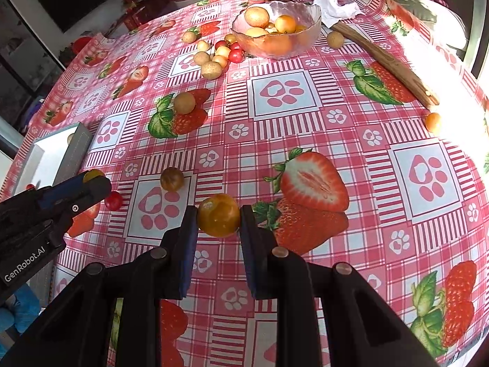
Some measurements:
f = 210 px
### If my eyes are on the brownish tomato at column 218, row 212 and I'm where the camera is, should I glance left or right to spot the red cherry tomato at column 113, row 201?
Left

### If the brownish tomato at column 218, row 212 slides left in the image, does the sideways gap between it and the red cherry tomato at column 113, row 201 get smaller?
Yes

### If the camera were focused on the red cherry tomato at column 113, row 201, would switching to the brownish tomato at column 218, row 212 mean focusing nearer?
Yes

